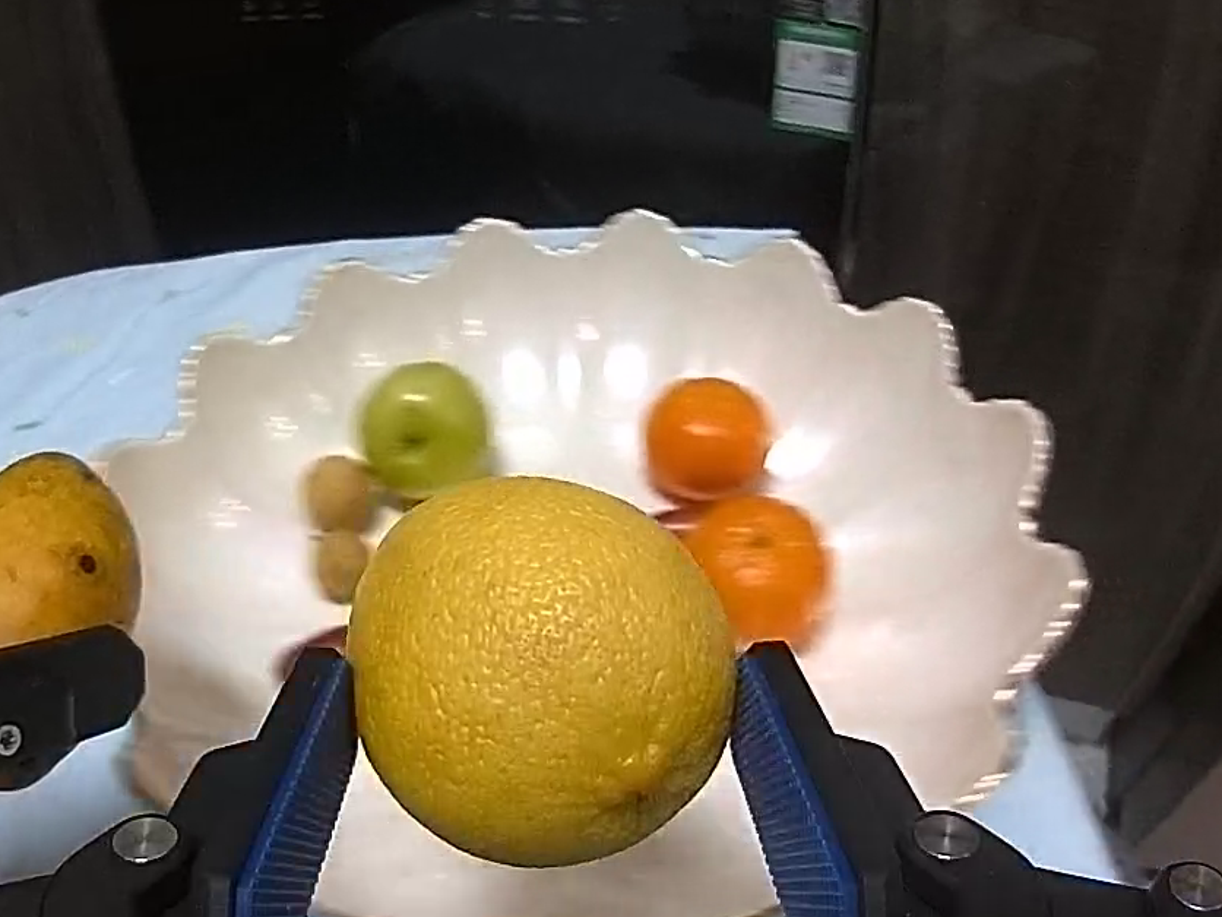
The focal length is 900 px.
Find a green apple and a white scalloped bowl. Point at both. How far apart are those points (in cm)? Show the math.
Green apple: at (420, 417), depth ≈ 30.1 cm
White scalloped bowl: at (914, 477), depth ≈ 27.6 cm
Offset across the image ≈ 16.3 cm
Depth offset = 30.1 - 27.6 = 2.5 cm
Straight-line distance = √(offset across the image² + depth offset²) = √(16.3² + 2.5²) = 16.5 cm
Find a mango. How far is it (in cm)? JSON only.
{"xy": [37, 556], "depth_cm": 14.0}
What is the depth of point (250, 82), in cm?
61.5
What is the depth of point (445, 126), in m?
0.578
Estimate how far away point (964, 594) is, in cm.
23.6
